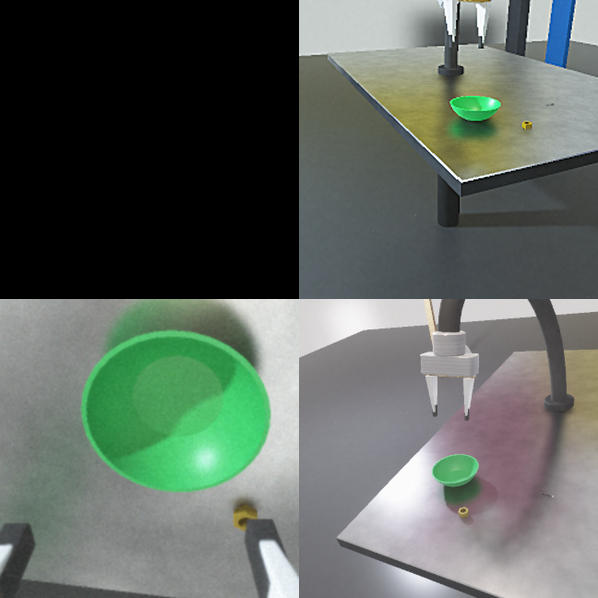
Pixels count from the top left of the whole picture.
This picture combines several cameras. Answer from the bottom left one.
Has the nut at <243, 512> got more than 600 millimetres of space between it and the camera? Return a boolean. False
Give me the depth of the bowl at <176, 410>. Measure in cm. 26.8 centimetres
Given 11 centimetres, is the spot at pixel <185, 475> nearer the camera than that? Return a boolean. False
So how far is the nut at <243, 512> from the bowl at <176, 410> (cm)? 10.7 centimetres
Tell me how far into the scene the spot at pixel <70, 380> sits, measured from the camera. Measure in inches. 10.6 inches
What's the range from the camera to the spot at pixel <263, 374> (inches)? 9.8 inches
